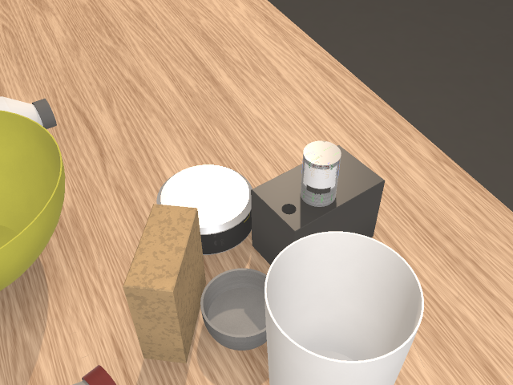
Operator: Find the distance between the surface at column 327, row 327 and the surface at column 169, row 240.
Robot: 12.7 centimeters
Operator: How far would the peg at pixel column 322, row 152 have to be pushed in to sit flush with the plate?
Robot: 4.2 centimeters
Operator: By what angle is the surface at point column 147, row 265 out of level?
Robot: 0°
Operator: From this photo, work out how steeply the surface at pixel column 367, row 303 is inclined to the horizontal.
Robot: 88°
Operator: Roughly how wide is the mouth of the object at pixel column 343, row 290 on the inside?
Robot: 8.2 centimeters
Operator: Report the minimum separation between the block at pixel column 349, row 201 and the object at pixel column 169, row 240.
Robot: 5.4 centimeters
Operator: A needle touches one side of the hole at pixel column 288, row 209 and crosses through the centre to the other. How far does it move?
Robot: 1.1 centimeters
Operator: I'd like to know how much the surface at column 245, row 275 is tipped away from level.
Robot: 88°
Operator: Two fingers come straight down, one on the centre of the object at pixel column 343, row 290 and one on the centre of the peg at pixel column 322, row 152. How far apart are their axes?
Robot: 13.4 centimeters
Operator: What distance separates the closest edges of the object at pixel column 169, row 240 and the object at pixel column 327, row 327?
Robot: 6.1 centimeters
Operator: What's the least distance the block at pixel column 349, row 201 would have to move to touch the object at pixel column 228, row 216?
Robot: 0.7 centimeters
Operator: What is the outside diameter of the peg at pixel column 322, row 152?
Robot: 2.8 centimeters
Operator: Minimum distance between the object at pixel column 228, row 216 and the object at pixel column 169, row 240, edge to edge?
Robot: 2.5 centimeters
